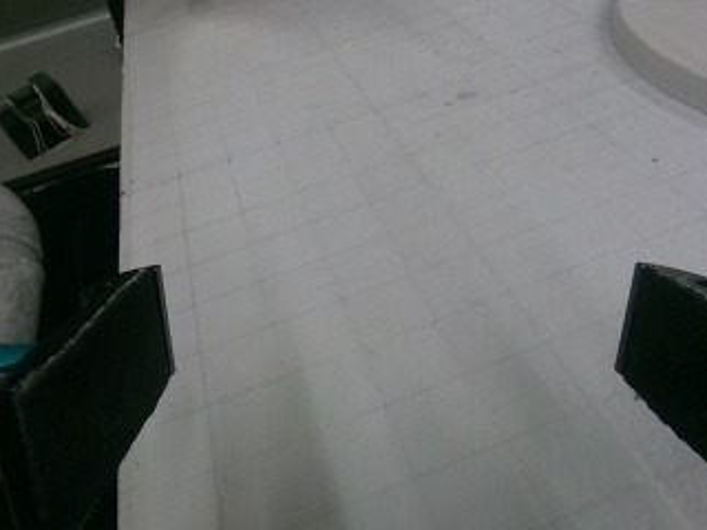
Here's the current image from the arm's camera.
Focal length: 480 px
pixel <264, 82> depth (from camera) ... 10.3 in.
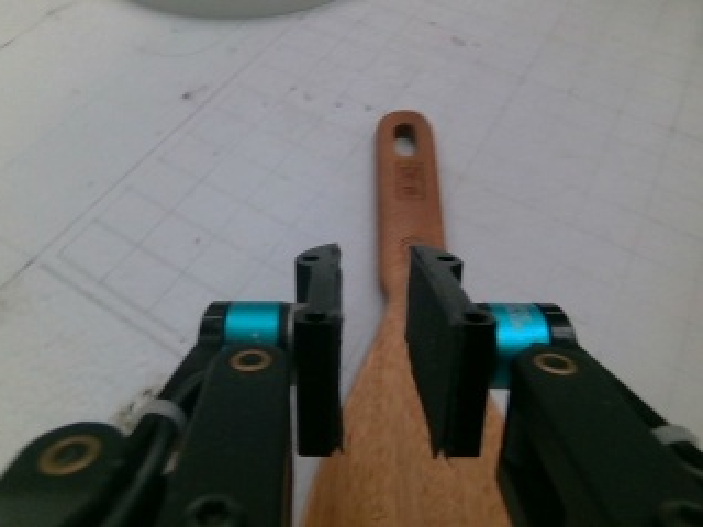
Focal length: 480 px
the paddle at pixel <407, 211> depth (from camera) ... 7.2 in.
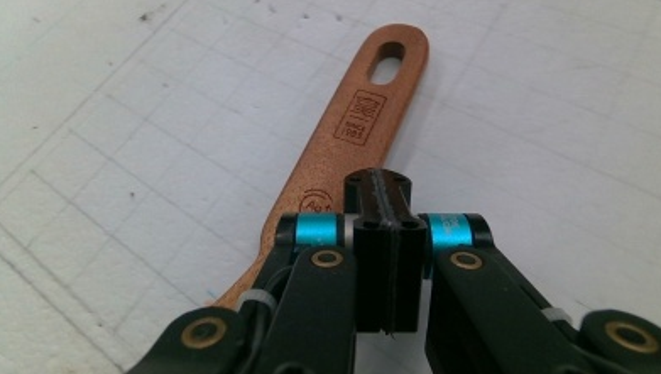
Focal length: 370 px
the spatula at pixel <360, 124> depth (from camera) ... 4.7 in.
